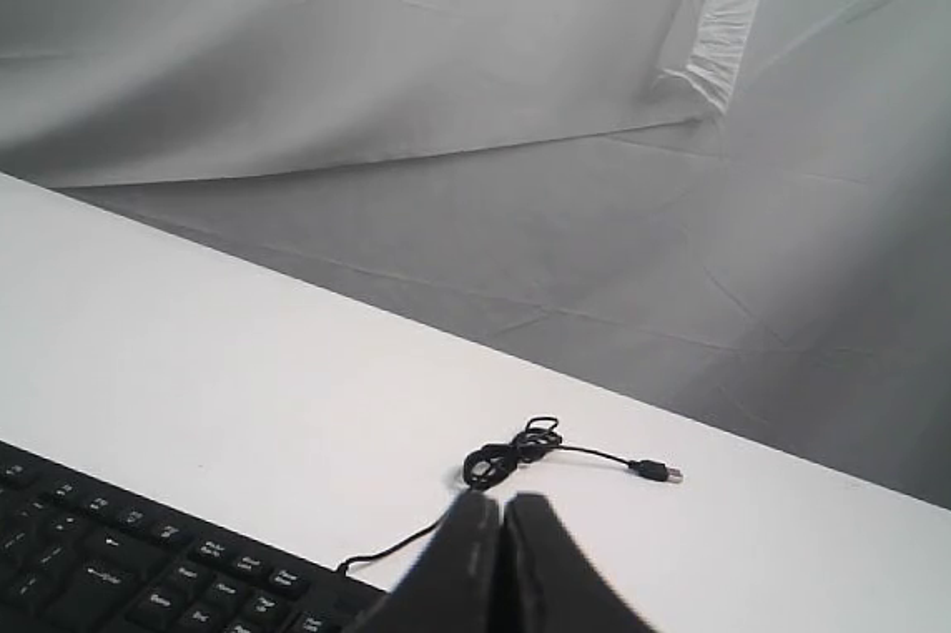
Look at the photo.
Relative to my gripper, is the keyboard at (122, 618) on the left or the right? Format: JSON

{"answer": "left"}

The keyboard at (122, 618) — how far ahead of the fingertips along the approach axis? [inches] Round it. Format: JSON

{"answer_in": 7}

